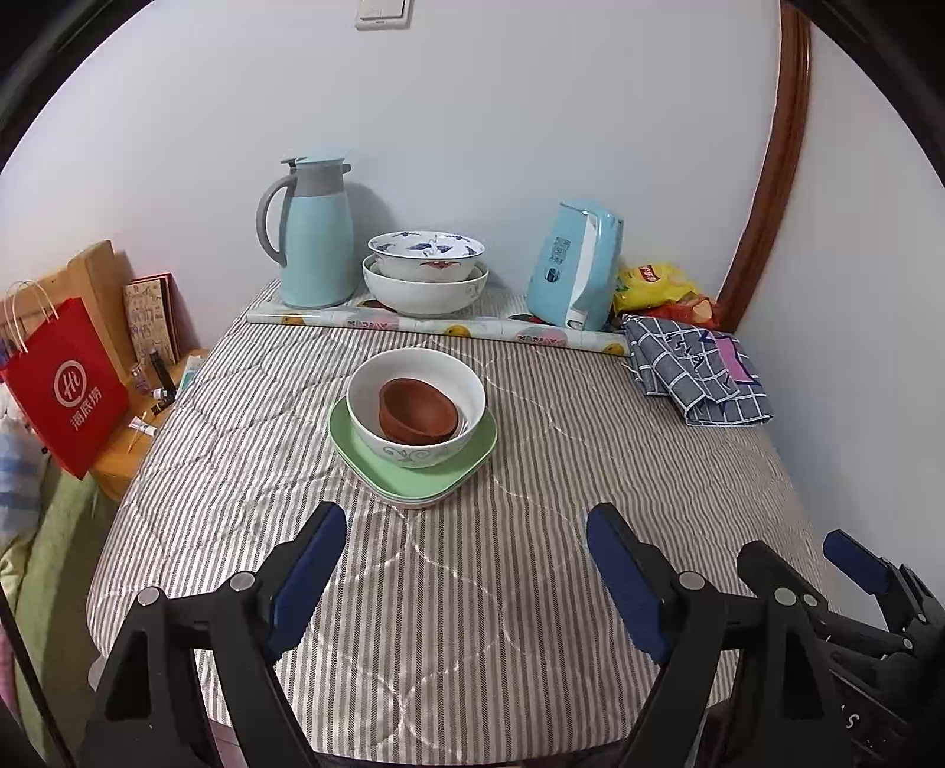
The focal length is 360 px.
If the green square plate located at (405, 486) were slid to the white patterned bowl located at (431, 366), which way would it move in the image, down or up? Up
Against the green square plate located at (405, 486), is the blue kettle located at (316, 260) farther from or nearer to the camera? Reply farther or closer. Farther
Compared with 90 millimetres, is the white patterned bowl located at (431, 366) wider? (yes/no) Yes
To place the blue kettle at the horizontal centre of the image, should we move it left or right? Right
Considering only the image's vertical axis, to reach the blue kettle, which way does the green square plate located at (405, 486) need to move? Up
